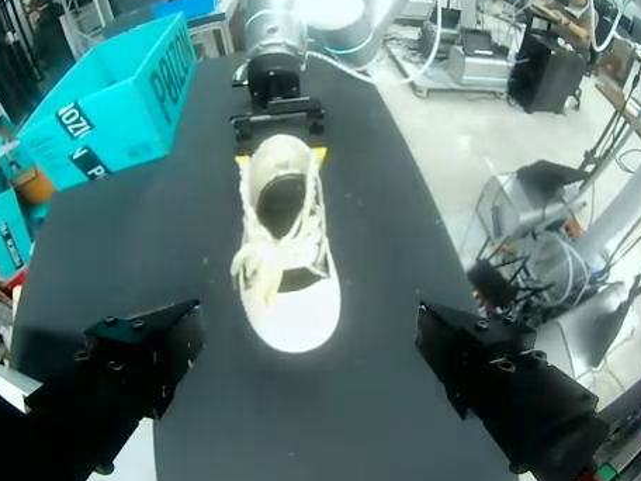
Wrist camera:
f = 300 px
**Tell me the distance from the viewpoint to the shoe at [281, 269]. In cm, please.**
25.1 cm

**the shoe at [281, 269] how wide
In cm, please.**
8.1 cm

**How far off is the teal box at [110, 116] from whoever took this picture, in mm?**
370 mm

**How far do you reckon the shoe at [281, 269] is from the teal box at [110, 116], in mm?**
360 mm

